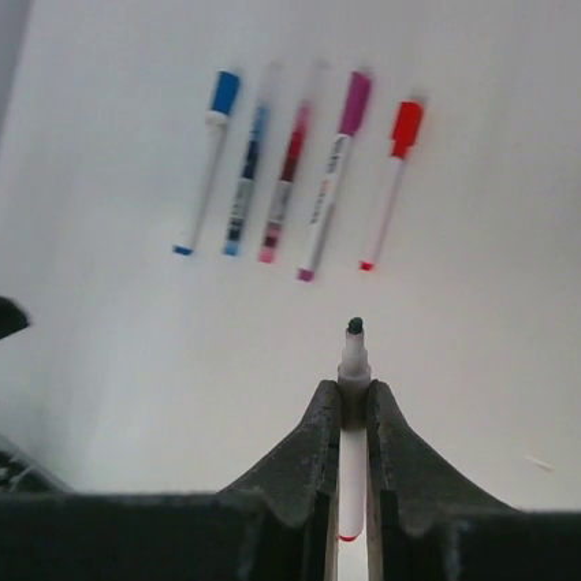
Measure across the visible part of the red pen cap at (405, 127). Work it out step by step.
True span ≈ 3.4 cm
Opposite edges: (398, 156), (413, 102)
Apparent span = √((413 − 398)² + (156 − 102)²) = 56 px
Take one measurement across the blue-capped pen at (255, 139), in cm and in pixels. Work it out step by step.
True span ≈ 14.8 cm
Opposite edges: (229, 255), (273, 63)
Apparent span = √((273 − 229)² + (255 − 63)²) = 197 px
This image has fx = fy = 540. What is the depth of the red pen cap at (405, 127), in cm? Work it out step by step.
Depth = focal length × true span ÷ apparent span = 540 × 3.4 ÷ 56 = 32.8 cm
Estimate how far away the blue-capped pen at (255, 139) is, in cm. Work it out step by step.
Depth = focal length × true span ÷ apparent span = 540 × 14.8 ÷ 197 = 40.6 cm
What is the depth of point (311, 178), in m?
0.371
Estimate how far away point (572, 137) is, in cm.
28.5
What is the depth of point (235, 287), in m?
0.398
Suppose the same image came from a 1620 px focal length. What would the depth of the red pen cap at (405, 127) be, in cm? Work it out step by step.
Depth = focal length × true span ÷ apparent span = 1620 × 3.4 ÷ 56 = 98.4 cm
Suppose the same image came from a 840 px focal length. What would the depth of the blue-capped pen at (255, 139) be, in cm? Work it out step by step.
Depth = focal length × true span ÷ apparent span = 840 × 14.8 ÷ 197 = 63.1 cm
